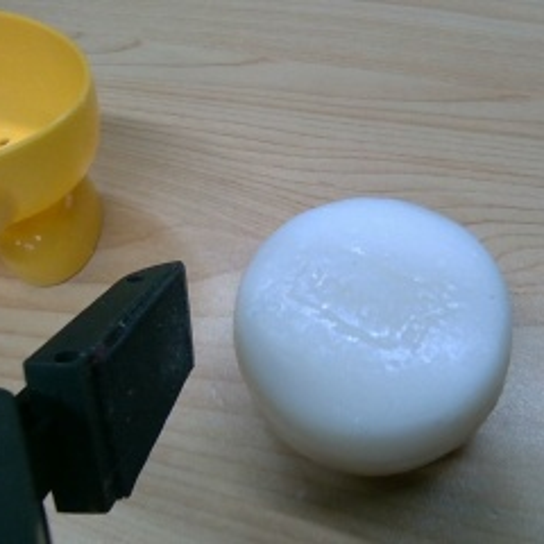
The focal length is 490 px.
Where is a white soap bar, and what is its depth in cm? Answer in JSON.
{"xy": [370, 318], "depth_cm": 10.7}
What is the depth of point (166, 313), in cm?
8.7
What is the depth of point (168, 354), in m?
0.088
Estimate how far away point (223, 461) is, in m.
0.128
